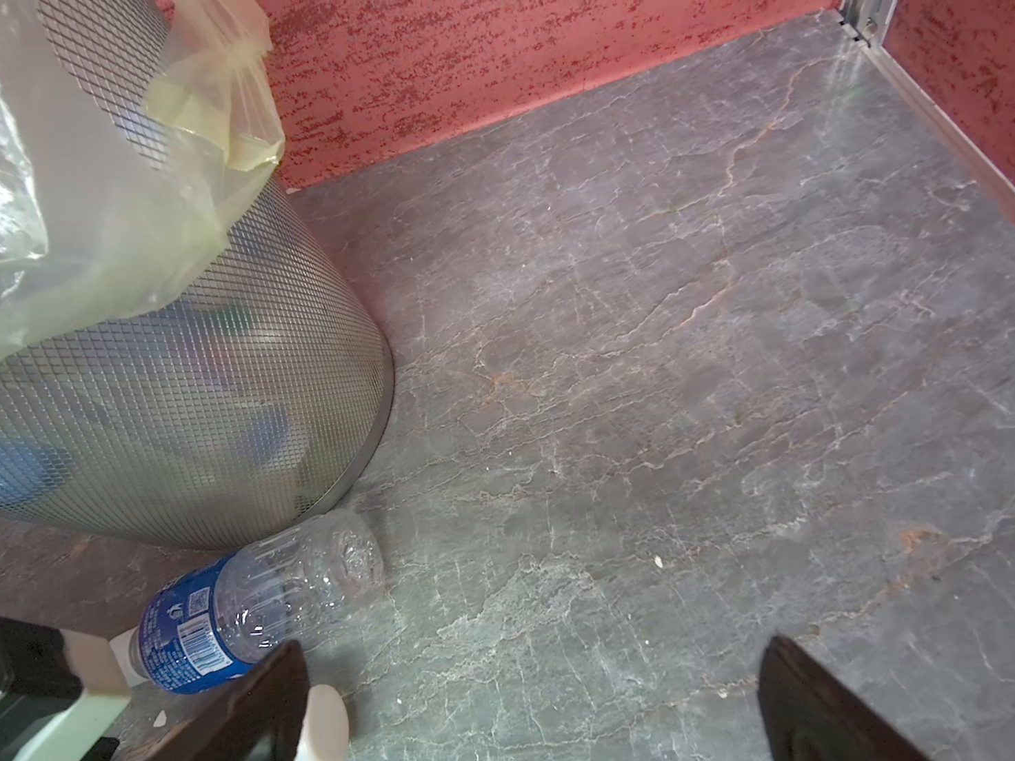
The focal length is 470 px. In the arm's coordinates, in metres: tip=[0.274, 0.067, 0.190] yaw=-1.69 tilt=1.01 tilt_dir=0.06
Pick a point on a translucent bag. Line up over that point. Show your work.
Translucent bag: at (16, 178)
Going straight down, the gripper lands at: (616, 678)
Gap right in the image ≈ -0.113 m
Gap up in the image ≈ 0.102 m
Image right, in the arm's axes = (cos(yaw), sin(yaw)) = (cos(-1.69), sin(-1.69)) = (-0.119, -0.993)
Image up, in the arm's axes = (-sin(yaw), cos(yaw)) = (0.993, -0.119)
Move = gap right * image right + gap up * image up = -0.113 * (-0.119, -0.993) + 0.102 * (0.993, -0.119) = (0.115, 0.100) m
Target = tip + move = (0.274, 0.067) + (0.115, 0.100) = (0.389, 0.167) m
Distance to move = sqrt(0.115^2 + 0.100^2) = 0.152 m
Lined up to begin with (within 0.02 m)? 0.152 >= 0.02, so no
